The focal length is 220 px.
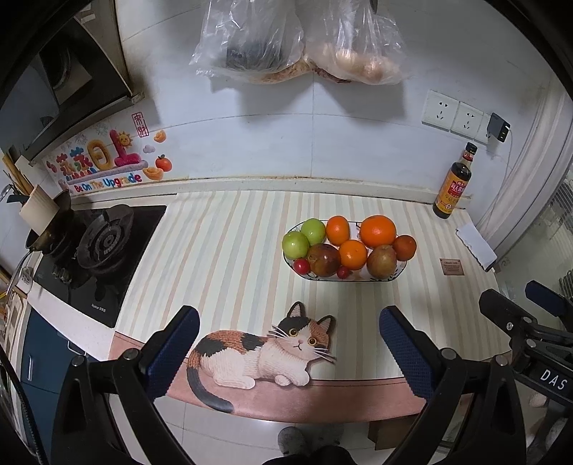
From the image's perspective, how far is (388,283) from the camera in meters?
0.43

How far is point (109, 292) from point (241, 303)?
376 millimetres

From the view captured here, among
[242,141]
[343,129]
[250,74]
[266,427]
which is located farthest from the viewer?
[266,427]

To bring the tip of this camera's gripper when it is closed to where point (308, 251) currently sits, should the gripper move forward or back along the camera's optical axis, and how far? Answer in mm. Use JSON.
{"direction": "forward", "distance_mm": 300}

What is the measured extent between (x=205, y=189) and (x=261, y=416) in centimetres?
61.2

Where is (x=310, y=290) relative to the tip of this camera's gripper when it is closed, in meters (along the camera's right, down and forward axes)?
(0.045, 0.062, 0.304)

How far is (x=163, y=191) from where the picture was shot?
2.094ft

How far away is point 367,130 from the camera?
0.45m

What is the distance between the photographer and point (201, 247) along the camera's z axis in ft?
1.67

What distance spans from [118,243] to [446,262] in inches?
35.23

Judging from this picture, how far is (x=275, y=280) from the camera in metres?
0.45

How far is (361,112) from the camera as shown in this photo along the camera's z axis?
41.1cm

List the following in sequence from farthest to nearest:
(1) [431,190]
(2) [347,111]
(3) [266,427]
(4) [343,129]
1. (3) [266,427]
2. (1) [431,190]
3. (4) [343,129]
4. (2) [347,111]

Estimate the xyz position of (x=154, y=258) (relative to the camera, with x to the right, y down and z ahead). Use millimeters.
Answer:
(-345, 42, 491)

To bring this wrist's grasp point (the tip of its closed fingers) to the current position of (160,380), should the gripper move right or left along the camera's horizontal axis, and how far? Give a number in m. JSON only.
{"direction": "left", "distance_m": 0.051}

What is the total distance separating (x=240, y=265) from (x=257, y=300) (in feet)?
0.31

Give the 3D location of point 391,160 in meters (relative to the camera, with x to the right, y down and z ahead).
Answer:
(0.272, -0.216, 0.503)

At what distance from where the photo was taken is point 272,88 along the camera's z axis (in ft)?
1.27

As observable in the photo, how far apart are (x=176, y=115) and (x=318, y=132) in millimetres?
362

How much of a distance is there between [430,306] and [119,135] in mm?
954

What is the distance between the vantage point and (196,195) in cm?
62.9

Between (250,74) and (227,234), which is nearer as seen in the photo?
(250,74)

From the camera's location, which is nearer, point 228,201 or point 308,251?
point 308,251

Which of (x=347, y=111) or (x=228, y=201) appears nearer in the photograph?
(x=347, y=111)

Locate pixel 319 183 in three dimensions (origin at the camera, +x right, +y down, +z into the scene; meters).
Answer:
(0.088, -0.162, 0.583)

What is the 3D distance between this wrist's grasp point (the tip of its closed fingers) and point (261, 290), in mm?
319

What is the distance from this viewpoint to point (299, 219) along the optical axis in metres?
0.55
